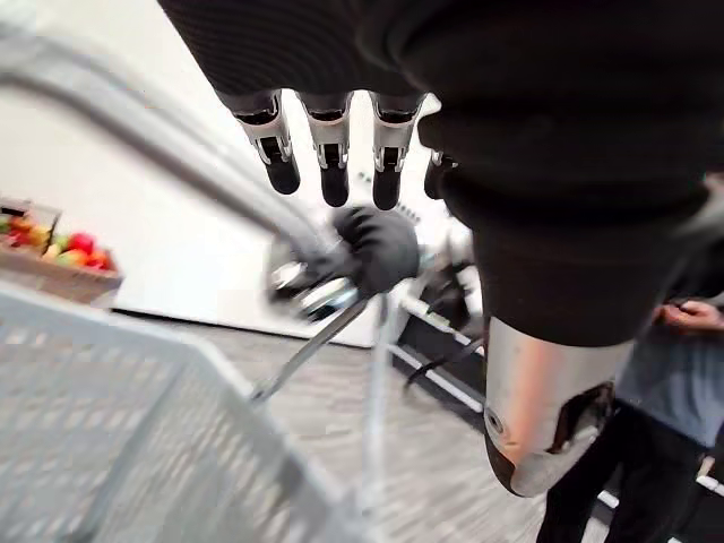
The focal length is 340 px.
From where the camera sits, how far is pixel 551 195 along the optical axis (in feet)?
0.24

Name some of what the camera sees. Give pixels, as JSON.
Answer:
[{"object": "person", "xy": [666, 396]}]

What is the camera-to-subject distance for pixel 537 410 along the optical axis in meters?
0.12

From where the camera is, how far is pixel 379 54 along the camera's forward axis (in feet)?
0.23

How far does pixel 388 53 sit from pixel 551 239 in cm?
5.3

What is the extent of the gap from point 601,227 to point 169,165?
14.7 cm

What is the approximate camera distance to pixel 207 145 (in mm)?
144

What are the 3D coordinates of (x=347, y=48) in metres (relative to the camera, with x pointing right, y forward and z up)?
(-0.005, 0.077, 0.053)

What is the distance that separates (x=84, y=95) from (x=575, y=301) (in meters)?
0.16

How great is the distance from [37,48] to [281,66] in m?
0.08

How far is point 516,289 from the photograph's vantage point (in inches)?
3.87

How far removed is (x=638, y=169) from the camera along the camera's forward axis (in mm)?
61

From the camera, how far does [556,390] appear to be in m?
0.12

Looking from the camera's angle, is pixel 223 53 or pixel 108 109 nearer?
pixel 223 53

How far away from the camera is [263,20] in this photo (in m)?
0.07

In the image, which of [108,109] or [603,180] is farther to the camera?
[108,109]

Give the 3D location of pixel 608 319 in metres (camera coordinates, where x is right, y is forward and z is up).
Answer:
(0.065, 0.094, -0.010)
